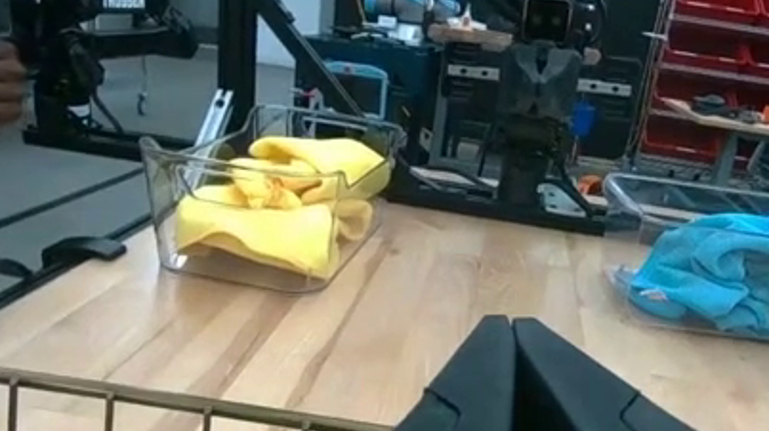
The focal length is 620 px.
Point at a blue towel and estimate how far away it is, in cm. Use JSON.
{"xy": [739, 269], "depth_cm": 53.2}
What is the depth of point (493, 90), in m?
0.625
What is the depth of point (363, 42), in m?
2.438
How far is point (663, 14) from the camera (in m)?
3.668
